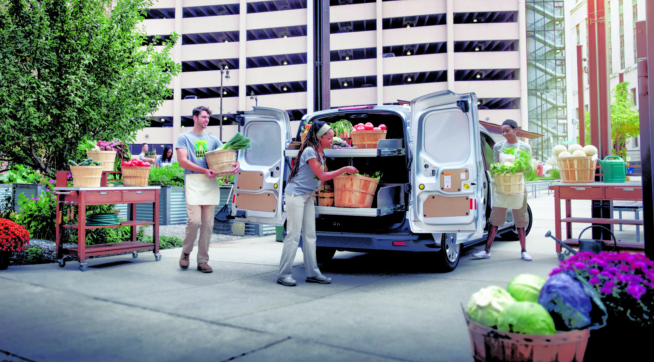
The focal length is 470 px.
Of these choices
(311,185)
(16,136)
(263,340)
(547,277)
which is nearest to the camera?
(547,277)

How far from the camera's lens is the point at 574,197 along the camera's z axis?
6247 mm

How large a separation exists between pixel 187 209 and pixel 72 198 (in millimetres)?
1600

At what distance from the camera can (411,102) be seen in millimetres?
5278

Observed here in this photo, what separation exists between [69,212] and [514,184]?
21.7ft

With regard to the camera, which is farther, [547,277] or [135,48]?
[135,48]

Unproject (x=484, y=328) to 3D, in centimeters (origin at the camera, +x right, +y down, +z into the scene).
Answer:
(58, 54, 173)

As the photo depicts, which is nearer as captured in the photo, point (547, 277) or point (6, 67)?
point (547, 277)

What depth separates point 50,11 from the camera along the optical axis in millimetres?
7637

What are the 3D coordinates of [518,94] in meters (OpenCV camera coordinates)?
(17.04, -7.65, 41.79)

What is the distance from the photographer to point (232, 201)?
617 centimetres

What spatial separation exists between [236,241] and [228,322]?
18.4 ft

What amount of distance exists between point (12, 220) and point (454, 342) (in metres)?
7.84

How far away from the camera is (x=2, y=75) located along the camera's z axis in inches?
285

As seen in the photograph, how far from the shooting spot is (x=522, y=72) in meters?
42.0

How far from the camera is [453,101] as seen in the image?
5.08m

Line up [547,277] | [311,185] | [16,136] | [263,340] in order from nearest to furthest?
[547,277]
[263,340]
[311,185]
[16,136]

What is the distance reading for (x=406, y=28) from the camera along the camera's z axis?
4285cm

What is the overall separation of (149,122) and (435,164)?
612 cm

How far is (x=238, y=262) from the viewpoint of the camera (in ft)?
21.6

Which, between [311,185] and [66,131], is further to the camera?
[66,131]

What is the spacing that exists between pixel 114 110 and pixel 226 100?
4021cm

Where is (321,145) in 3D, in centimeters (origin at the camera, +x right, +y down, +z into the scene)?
(-6, -38, 508)
